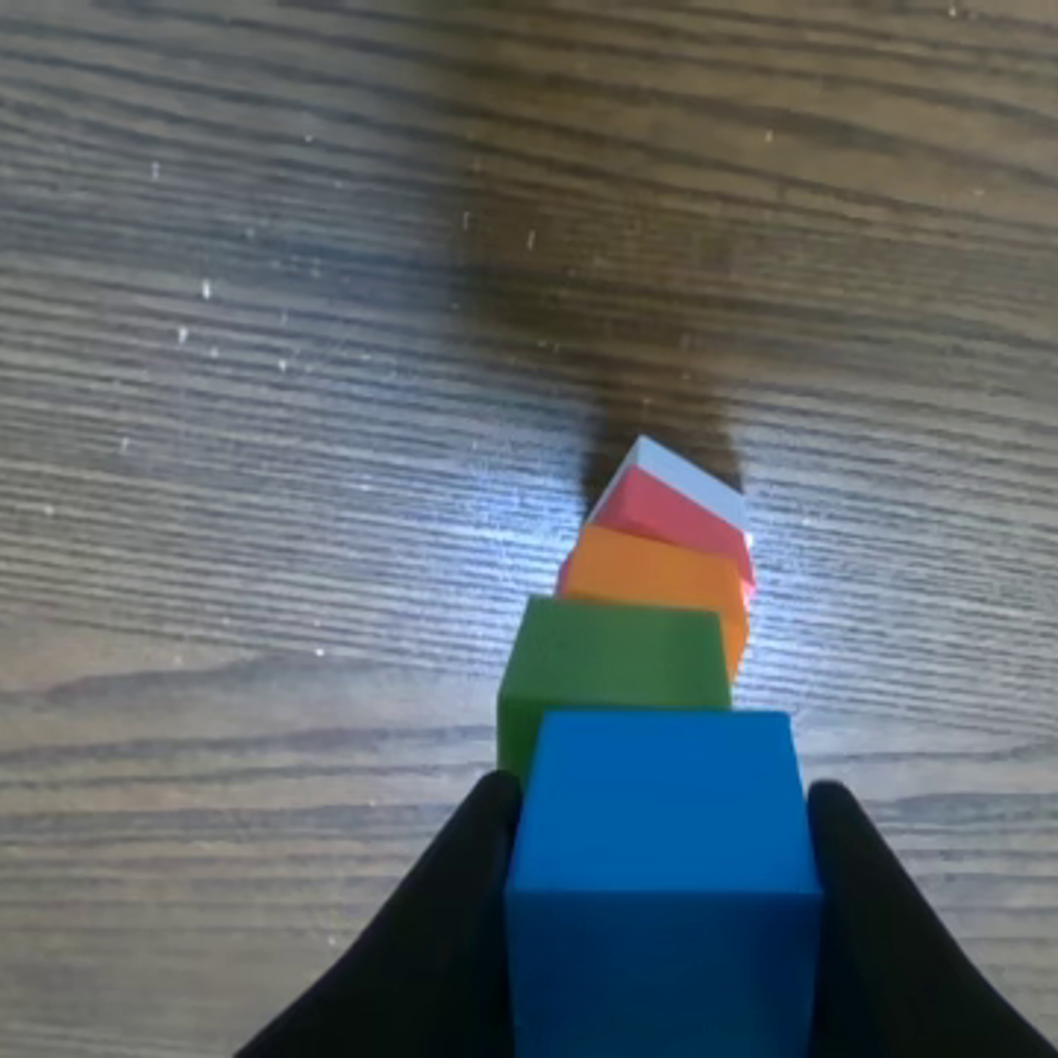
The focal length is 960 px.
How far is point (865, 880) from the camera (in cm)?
7.3
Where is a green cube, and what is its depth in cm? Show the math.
Location: (606, 656)
Endpoints: (501, 687), (730, 687)
Apparent size = 730 - 501 = 229 px
Actual size ≈ 2.5 cm
Distance from the camera = focal length · actual size / apparent size = 960 · 2.5 / 229 = 10.5 cm
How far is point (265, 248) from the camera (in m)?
0.188
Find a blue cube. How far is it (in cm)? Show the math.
Location: (665, 894)
Endpoints: (509, 884), (818, 884)
Apparent size = 818 - 509 = 309 px
Actual size ≈ 2.4 cm
Distance from the camera = focal length · actual size / apparent size = 960 · 2.4 / 309 = 7.5 cm
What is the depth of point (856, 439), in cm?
20.0
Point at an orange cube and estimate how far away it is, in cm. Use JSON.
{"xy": [639, 571], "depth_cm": 14.1}
